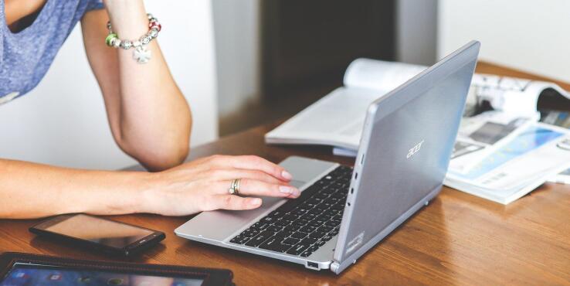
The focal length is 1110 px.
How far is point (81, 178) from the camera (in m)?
1.153
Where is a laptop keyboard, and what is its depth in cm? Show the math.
Location: (302, 219)
Edges: (237, 243), (351, 175)
Apparent size = √((351 − 237)² + (243 − 175)²) = 133 px
Physical size ≈ 13.0 cm
Depth = focal length × physical size ÷ apparent size = 1110 × 13.0 ÷ 133 = 108.5 cm
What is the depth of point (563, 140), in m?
1.284
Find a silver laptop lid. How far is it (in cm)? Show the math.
Location: (404, 152)
Edges: (337, 270), (473, 41)
Apparent size = √((473 − 337)² + (270 − 41)²) = 266 px
Physical size ≈ 24.7 cm
Depth = focal length × physical size ÷ apparent size = 1110 × 24.7 ÷ 266 = 103.1 cm
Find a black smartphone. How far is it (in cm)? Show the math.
Location: (99, 233)
Edges: (31, 227), (164, 238)
Apparent size = √((164 − 31)² + (238 − 227)²) = 133 px
Physical size ≈ 13.0 cm
Depth = focal length × physical size ÷ apparent size = 1110 × 13.0 ÷ 133 = 108.5 cm
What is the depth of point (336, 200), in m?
1.134
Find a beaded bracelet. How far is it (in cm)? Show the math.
Location: (137, 43)
Edges: (106, 45), (157, 35)
Apparent size = √((157 − 106)² + (45 − 35)²) = 52 px
Physical size ≈ 6.1 cm
Depth = focal length × physical size ÷ apparent size = 1110 × 6.1 ÷ 52 = 130.2 cm
